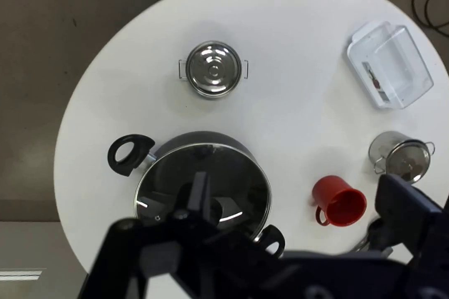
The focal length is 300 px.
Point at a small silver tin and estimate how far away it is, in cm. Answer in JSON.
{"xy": [213, 71], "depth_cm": 55.0}
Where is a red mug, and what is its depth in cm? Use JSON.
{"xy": [334, 201], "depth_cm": 66.5}
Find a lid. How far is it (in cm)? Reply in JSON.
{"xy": [222, 170], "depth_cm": 60.9}
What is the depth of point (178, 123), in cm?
60.9
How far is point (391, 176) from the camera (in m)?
0.150
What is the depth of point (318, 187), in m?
0.689
